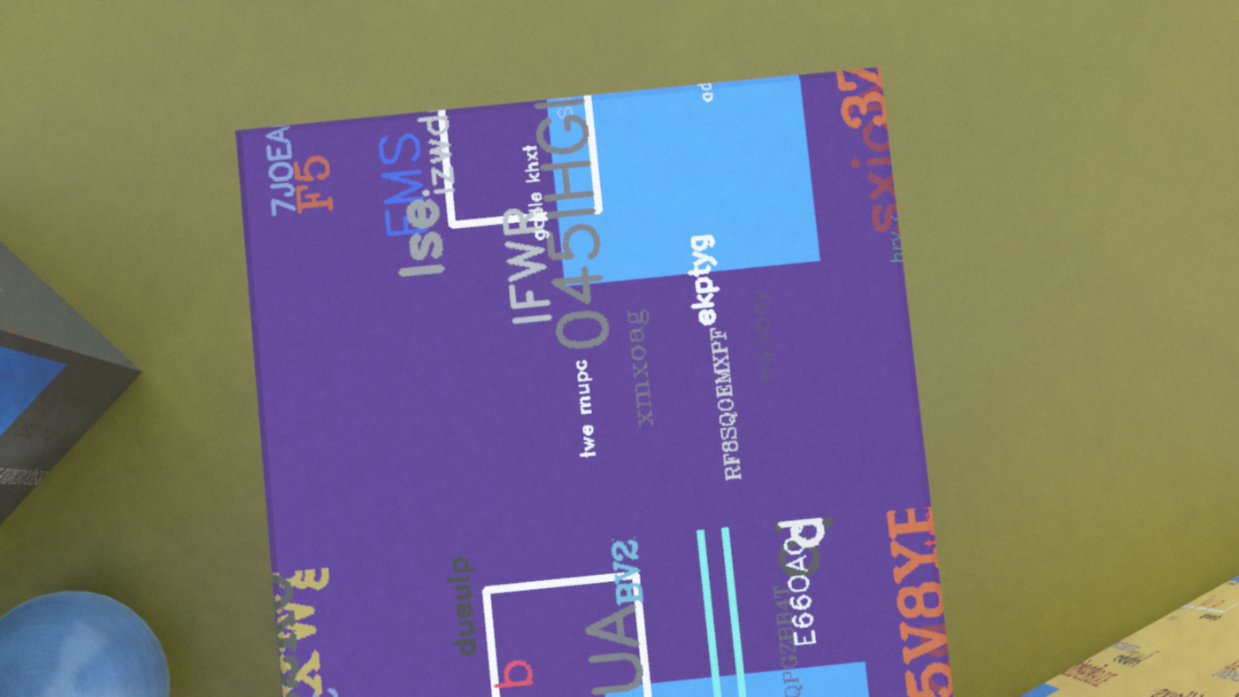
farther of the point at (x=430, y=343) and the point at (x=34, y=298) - The point at (x=34, y=298).
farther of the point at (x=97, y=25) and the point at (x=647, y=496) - The point at (x=97, y=25).
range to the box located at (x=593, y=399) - 186 mm.
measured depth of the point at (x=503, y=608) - 184 mm.
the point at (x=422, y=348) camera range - 187 mm.
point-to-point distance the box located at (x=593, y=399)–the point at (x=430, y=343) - 18 mm.
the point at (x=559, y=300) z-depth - 187 mm.
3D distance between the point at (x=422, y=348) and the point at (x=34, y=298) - 177 mm.
